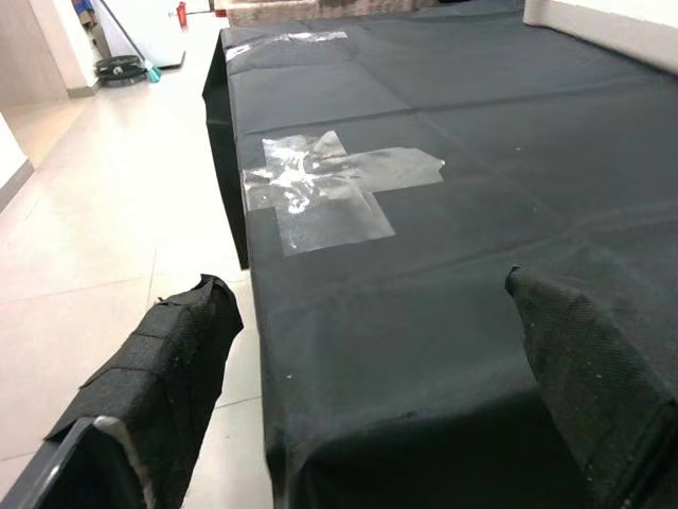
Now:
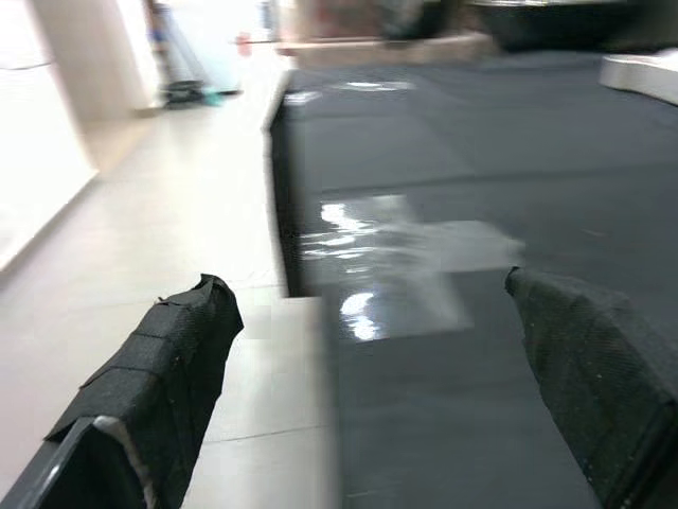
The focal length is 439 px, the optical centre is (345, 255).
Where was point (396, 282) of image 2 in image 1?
[333, 202]
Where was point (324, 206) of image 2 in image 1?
[261, 144]
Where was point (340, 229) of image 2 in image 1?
[277, 162]
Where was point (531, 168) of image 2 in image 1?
[463, 99]
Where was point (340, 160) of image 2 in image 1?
[277, 104]
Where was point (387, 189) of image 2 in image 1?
[323, 125]
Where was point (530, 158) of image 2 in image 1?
[462, 91]
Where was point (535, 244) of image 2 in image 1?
[465, 161]
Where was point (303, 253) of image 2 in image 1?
[243, 189]
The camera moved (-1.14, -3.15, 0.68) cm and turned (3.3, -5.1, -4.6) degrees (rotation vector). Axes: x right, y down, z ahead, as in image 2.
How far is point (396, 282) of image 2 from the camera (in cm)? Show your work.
Same point in image 1: (333, 202)
Lens distortion: small
Without the rotation = (333, 202) rotated by (-3.3, 5.1, 4.6) degrees = (375, 228)
Disparity in y = 228 − 282 = -54 px
Pixels from centre = 228 − 255 = -27 px
Depth = (focal length × move down − pixels from centre × move ahead) / disparity = (439 × (-3.15) − (-27) × 0.68) / (-54) = (-1382.85 − (-18.36)) / (-54) = -1364.49 / (-54) = 25.3 cm
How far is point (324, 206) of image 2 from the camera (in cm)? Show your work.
Same point in image 1: (261, 144)
Lens distortion: small
Without the rotation = (261, 144) rotated by (-3.3, 5.1, 4.6) degrees = (310, 167)
Disparity in y = 167 − 206 = -39 px
Pixels from centre = 167 − 255 = -88 px
Depth = (focal length × move down − pixels from centre × move ahead) / disparity = (439 × (-3.15) − (-88) × 0.68) / (-39) = (-1382.85 − (-59.84)) / (-39) = -1323.01 / (-39) = 33.9 cm
